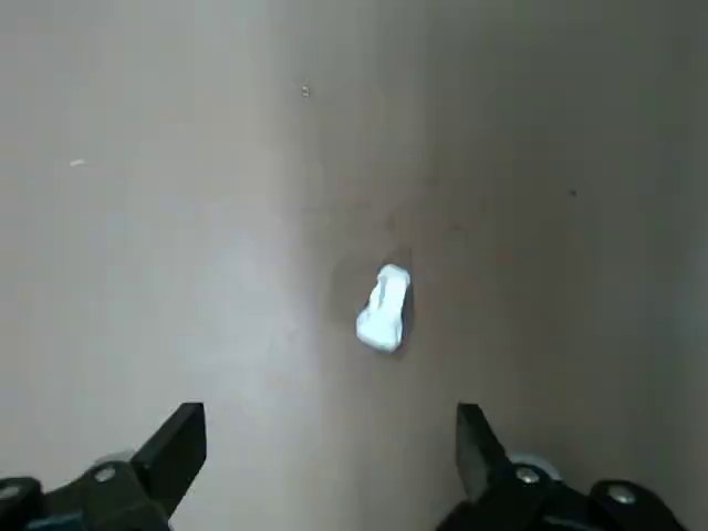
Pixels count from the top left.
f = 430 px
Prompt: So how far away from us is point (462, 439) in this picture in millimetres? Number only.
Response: 128

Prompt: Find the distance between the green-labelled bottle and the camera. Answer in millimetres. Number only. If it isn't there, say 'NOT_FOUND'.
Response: NOT_FOUND

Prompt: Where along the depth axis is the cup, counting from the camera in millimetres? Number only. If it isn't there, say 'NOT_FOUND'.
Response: NOT_FOUND

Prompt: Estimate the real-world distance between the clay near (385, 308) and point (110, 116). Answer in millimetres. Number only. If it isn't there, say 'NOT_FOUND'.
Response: 220

